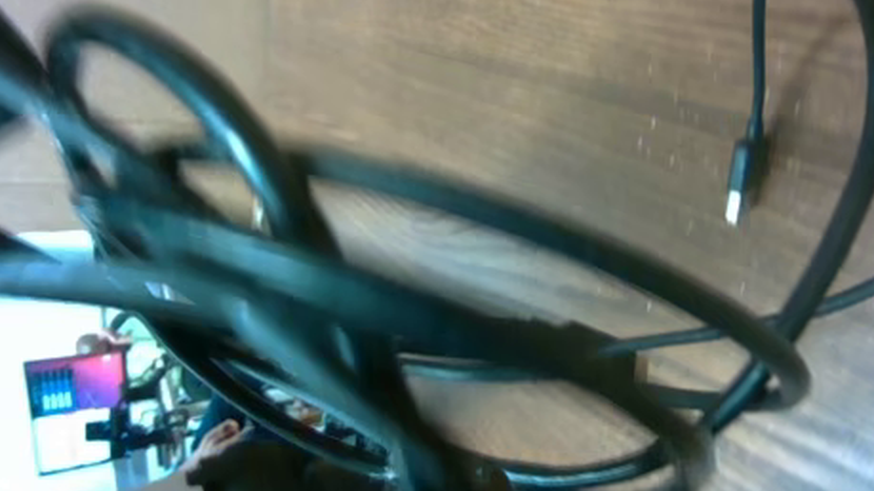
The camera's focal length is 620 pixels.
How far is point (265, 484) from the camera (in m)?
0.40
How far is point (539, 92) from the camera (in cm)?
33.1
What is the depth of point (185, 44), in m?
0.79
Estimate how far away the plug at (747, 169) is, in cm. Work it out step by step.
Real size ≈ 3.1 cm
Edge pixels: (739, 222), (753, 138)
Size in pixels = √((753 - 739)² + (222 - 138)²) = 85 px
Distance from the camera = focal length · real size / size in pixels = 620 · 3.1 / 85 = 22.6 cm
